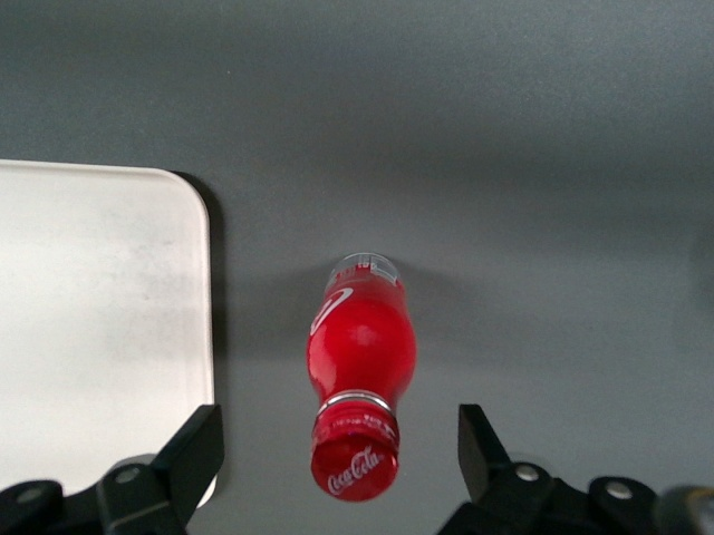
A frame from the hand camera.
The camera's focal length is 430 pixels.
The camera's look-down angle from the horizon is 76 deg.
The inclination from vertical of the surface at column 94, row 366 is 90 deg.
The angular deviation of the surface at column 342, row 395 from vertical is 10 deg.
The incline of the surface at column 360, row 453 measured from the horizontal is 4 deg.
